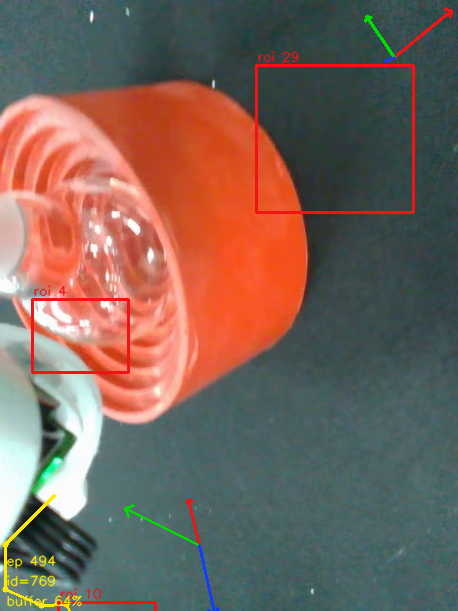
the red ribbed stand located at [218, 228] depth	14.3cm
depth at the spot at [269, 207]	15.6cm
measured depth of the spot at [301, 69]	15.3cm
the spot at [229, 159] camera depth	15.2cm
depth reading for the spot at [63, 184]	16.8cm
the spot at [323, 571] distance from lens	21.6cm
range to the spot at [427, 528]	17.7cm
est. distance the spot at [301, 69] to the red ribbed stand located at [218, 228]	4.9cm
